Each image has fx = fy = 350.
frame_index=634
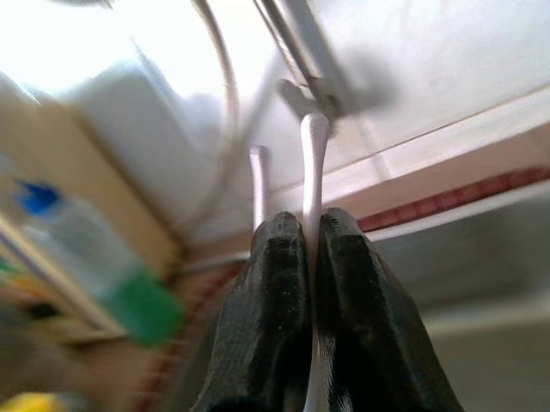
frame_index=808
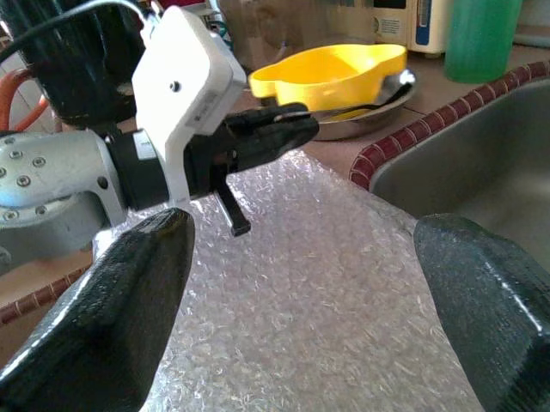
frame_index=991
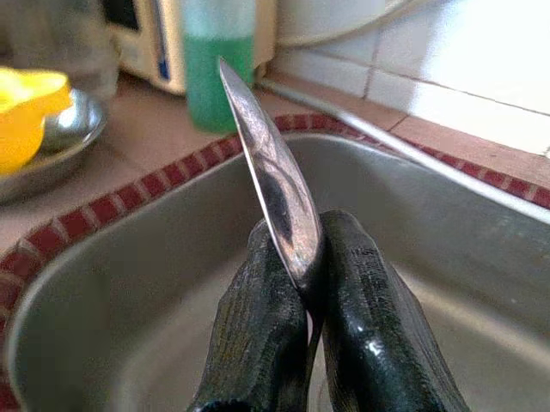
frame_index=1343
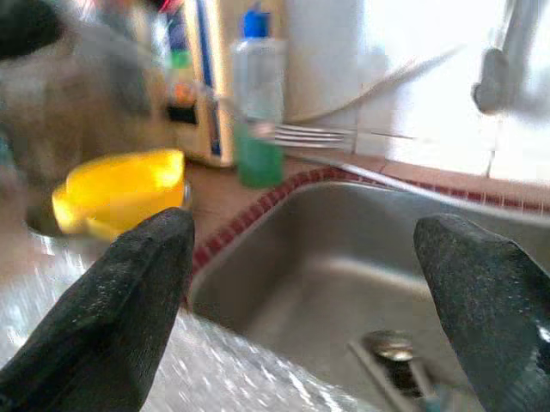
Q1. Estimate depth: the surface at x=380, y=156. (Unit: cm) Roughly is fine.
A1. 52 cm

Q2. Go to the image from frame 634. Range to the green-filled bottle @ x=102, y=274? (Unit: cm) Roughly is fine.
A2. 32 cm

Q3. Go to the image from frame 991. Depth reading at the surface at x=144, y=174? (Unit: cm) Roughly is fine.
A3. 26 cm

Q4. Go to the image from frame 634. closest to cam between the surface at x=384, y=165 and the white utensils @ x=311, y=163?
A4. the white utensils @ x=311, y=163

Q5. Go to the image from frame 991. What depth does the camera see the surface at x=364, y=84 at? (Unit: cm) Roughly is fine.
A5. 39 cm

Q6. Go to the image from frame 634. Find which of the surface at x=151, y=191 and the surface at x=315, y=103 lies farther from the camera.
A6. the surface at x=151, y=191

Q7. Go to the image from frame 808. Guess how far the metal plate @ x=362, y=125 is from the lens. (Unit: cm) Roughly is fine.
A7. 31 cm

